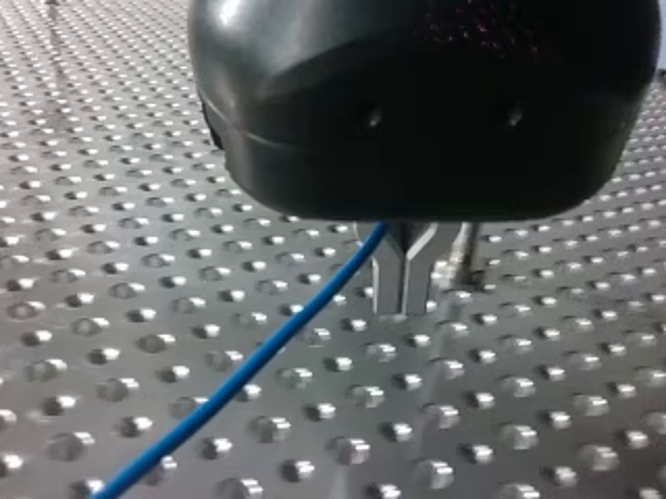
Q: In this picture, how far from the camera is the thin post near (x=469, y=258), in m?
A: Roughly 0.228 metres.
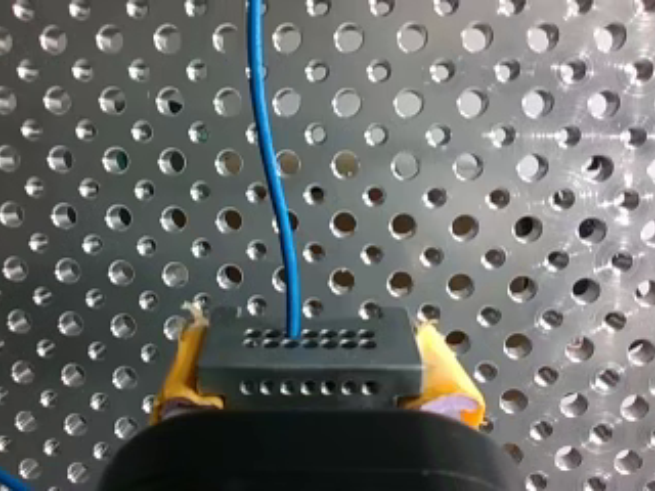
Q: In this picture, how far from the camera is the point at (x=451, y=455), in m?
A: Roughly 0.079 metres.
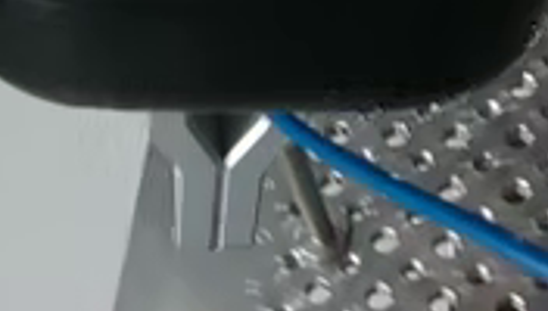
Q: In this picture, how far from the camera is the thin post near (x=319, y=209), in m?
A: Roughly 0.301 metres.
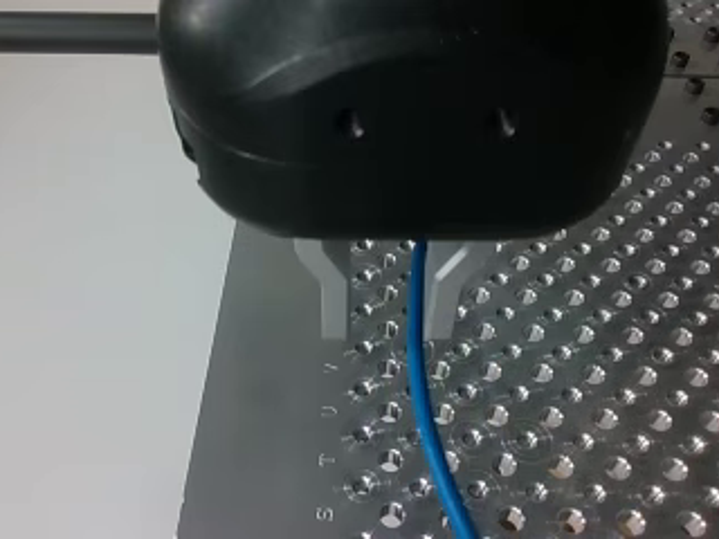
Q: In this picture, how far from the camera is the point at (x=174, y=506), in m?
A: Roughly 0.250 metres.
